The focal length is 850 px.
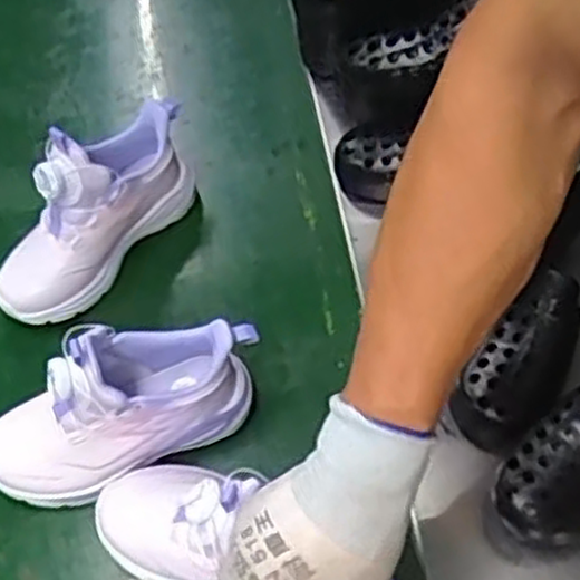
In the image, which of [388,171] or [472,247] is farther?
[388,171]

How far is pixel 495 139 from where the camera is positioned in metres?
0.39

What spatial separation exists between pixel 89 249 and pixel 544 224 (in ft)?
1.32

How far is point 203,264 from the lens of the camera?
29.82 inches

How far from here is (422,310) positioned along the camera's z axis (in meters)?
0.42

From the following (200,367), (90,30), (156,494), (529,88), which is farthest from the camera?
(90,30)

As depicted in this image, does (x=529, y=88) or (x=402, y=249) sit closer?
(x=529, y=88)

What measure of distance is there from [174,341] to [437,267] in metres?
0.28

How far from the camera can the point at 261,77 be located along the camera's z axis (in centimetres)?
87.8

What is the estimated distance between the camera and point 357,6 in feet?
2.40

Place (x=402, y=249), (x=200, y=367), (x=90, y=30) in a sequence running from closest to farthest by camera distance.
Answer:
1. (x=402, y=249)
2. (x=200, y=367)
3. (x=90, y=30)

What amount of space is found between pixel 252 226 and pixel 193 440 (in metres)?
0.22

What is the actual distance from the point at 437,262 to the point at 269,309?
328 millimetres

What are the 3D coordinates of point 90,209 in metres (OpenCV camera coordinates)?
(-0.161, -0.065, 0.683)

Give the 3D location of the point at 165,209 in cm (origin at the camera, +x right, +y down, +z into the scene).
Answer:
(-11.0, -7.2, 75.3)

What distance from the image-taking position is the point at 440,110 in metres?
0.41

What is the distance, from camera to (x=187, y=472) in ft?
2.03

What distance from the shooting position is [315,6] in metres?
0.75

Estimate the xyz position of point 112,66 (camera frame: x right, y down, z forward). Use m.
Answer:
(-0.194, -0.244, 0.922)

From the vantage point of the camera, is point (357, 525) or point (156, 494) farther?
point (156, 494)

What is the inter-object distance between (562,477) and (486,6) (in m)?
0.30

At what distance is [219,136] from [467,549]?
44.8 cm

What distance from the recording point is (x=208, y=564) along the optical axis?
0.55m
